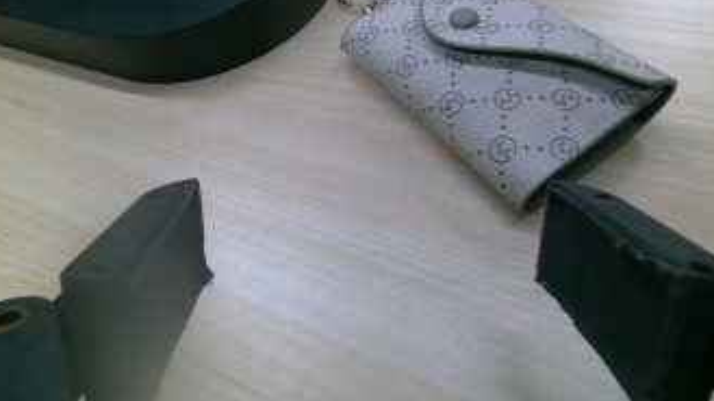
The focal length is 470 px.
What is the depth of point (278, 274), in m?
0.161
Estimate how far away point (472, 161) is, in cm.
15.7
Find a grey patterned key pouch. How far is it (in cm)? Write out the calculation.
Location: (530, 94)
Edge pixels: (441, 136), (554, 13)
Size in pixels = √((554 - 441)² + (136 - 13)²) = 167 px
True size ≈ 5.9 cm
Distance from the camera = focal length × true size / size in pixels = 470 × 5.9 / 167 = 16.6 cm
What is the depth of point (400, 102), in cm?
19.0
